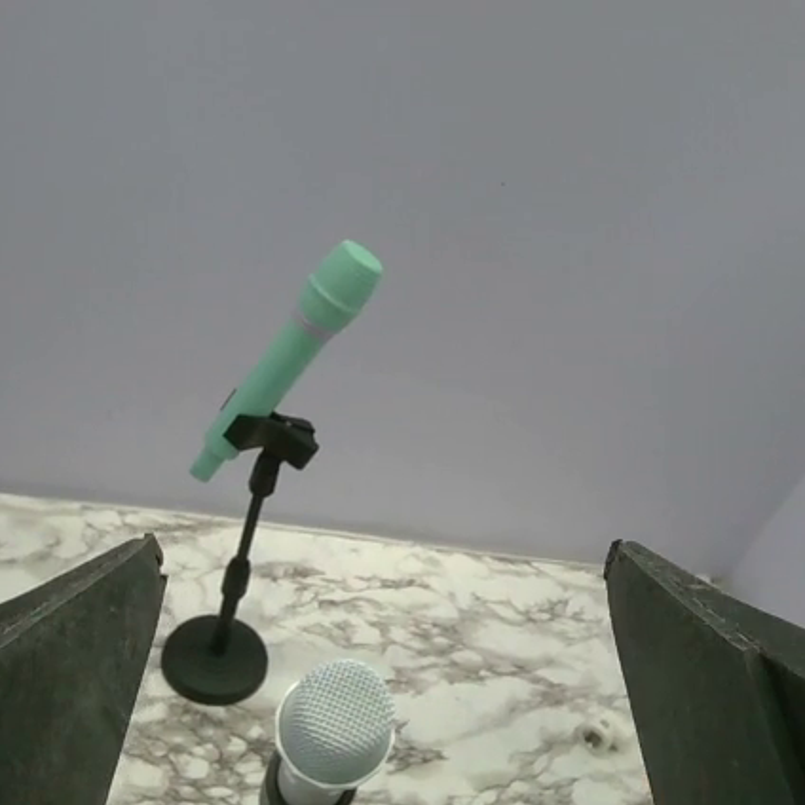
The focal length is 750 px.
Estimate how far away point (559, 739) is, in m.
0.85
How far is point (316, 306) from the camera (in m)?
0.54
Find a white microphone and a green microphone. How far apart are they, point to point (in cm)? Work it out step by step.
White microphone: pixel (336, 716), depth ≈ 28.2 cm
Green microphone: pixel (336, 293), depth ≈ 53.1 cm
Difference in the image plane ≈ 21.9 cm
Depth difference = 53.1 − 28.2 = 24.9 cm
Straight-line distance = √(difference in the image plane² + depth difference²) = √(21.9² + 24.9²) = 33.2 cm
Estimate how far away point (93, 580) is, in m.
0.12
